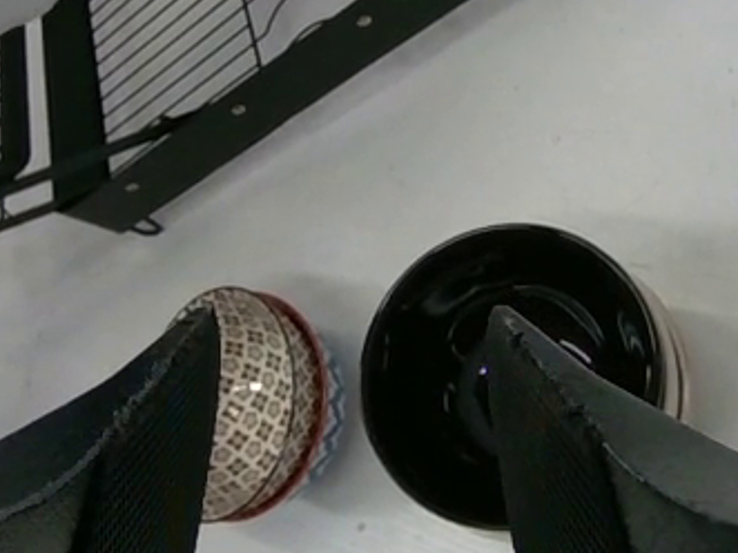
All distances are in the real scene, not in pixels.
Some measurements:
The segment joining pixel (152, 427) and pixel (533, 210) has a length of 370 mm.
The extra depth of pixel (308, 233) over pixel (562, 342) is 173 mm.
The camera is separated from pixel (313, 531) by 482 mm.
The distance from the camera to pixel (533, 210) is 448 mm.
From the viewpoint of this photo, pixel (186, 373) is 115 mm away.
